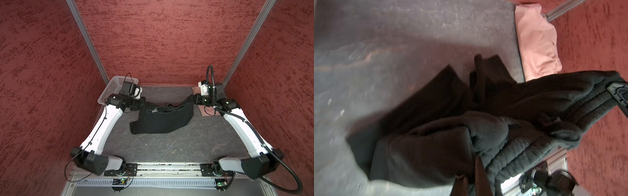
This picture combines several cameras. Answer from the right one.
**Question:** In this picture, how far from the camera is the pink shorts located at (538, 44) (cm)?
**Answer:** About 56.4 centimetres

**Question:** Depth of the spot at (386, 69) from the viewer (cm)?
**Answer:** About 29.2 centimetres

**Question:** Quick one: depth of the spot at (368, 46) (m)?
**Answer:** About 0.278 metres

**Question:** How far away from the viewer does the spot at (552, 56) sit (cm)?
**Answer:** About 59.0 centimetres

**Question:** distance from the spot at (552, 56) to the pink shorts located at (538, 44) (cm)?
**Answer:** About 10.1 centimetres

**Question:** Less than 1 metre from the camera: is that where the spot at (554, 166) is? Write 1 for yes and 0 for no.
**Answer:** 1

